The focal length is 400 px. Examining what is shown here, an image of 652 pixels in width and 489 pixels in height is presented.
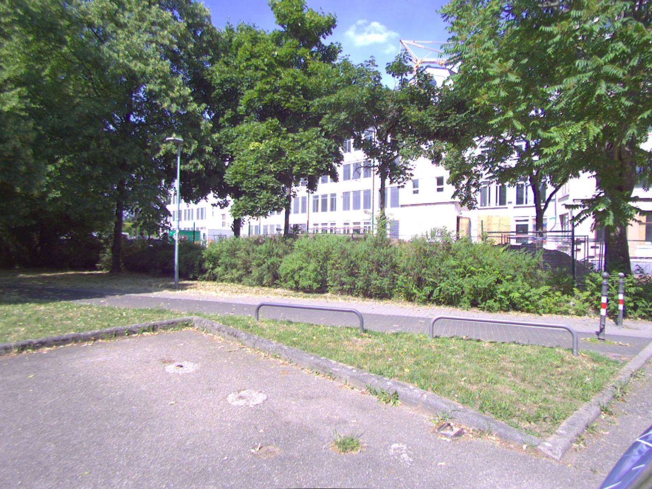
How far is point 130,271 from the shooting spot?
17453 mm

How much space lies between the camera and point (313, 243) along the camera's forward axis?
11911 mm

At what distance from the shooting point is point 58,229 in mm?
21759

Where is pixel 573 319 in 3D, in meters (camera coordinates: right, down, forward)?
(5.16, 1.51, 8.48)

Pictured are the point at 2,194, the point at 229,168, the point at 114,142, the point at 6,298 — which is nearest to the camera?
the point at 6,298

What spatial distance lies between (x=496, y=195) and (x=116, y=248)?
3750 cm

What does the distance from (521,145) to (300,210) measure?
55.4 metres

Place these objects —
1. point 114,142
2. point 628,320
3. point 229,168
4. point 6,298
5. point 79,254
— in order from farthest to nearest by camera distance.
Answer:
point 79,254, point 114,142, point 229,168, point 6,298, point 628,320

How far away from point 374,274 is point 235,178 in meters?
5.52

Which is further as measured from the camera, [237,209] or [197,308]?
[237,209]

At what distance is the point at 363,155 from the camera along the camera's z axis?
12427 mm

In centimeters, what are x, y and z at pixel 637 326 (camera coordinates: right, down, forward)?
(605, 153, 789)

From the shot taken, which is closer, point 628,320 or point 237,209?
point 628,320

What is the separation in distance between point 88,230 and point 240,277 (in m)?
10.7

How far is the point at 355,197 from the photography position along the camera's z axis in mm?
56632

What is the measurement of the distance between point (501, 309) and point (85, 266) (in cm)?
1808

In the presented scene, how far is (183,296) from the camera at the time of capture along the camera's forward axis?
1066cm

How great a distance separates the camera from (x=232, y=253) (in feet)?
45.6

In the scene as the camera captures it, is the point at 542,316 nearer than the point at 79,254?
Yes

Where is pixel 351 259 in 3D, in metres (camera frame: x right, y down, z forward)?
(0.70, 0.38, 11.00)

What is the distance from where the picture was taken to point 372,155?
12642 mm

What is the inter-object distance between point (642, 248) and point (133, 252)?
115 feet

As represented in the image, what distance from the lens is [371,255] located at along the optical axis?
35.5 feet
